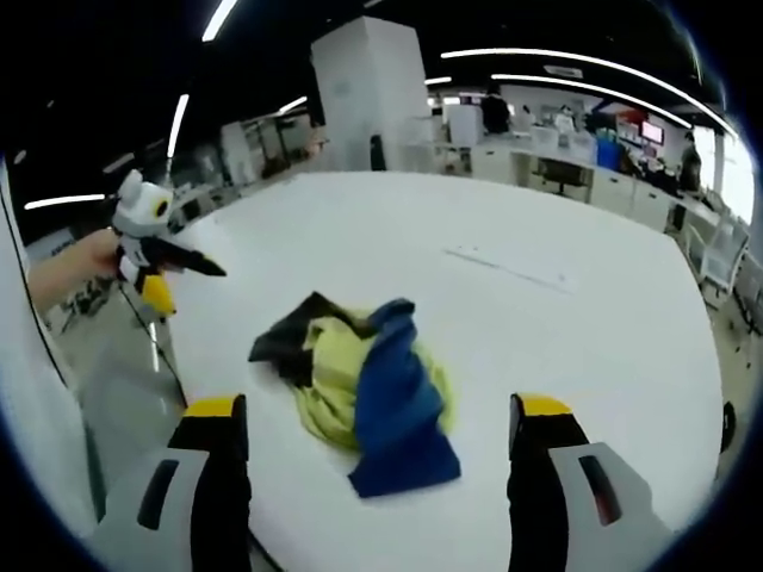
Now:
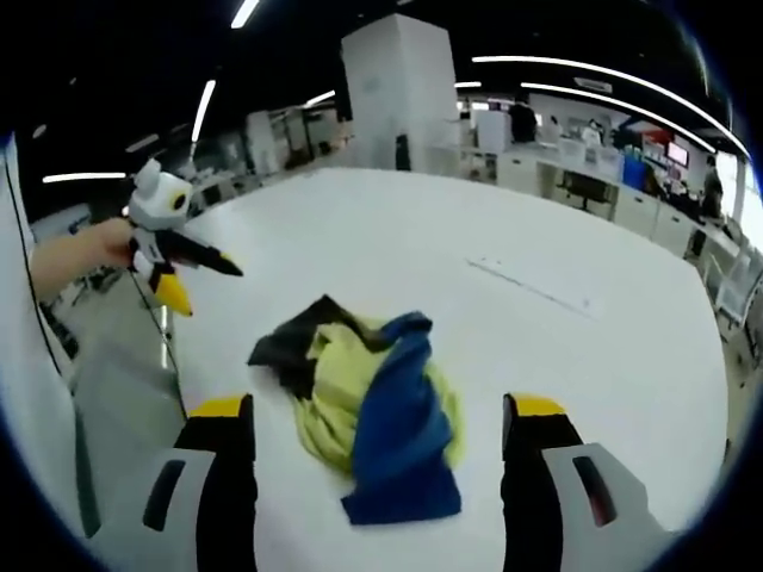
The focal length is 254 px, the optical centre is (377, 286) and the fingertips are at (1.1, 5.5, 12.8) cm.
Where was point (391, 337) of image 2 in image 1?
[378, 323]
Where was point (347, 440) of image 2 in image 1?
[348, 417]
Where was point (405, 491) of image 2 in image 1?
[406, 459]
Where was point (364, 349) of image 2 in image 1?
[355, 337]
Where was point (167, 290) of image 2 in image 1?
[152, 290]
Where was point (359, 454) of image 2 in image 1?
[360, 428]
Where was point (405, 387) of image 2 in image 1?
[395, 365]
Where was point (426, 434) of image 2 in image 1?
[418, 404]
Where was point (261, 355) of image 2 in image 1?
[260, 351]
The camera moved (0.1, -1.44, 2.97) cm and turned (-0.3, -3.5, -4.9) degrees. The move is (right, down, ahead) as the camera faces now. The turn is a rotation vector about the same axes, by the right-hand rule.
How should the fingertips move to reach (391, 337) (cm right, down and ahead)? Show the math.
Same point in image 1: (378, 323)
Lens distortion: small
Corrected for the turn = (378, 323) rotated by (0.3, 3.5, 4.9) degrees = (390, 322)
Shift in y = 322 - 337 = -15 px
Pixels from centre = 322 - 286 = 36 px
Depth = (focal length * move down - pixels from centre * move ahead) / shift = (254 * (-1.44) - 36 * 2.97) / (-15) = (-365.76 - 106.92) / (-15) = -472.68 / (-15) = 31.5 cm
Right of the camera = (x - centre x) * depth / focal length = (391 - 377) * 31.5 / 254 = 1.7 cm
Down from the camera = (y - centre y) * depth / focal length = (337 - 286) * 31.5 / 254 = 6.3 cm
Offset = (right, down, depth) - fingertips = (1.7, 6.3, 31.5) - (1.1, 5.5, 12.8) = (0.6, 0.8, 18.7) cm
Would the fingertips close on that exact spot? no
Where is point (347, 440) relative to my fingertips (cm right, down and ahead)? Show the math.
Same point in image 1: (348, 417)
Lens distortion: too large to triangulate
Depth: about 19.8 cm
Right of the camera: about -2.7 cm
Down from the camera: about 14.0 cm
Offset = (right, down, depth) - fingertips = (-2.7, 14.0, 19.8) - (1.1, 5.5, 12.8) = (-3.8, 8.5, 7.0) cm
Would the fingertips close on that exact spot? no
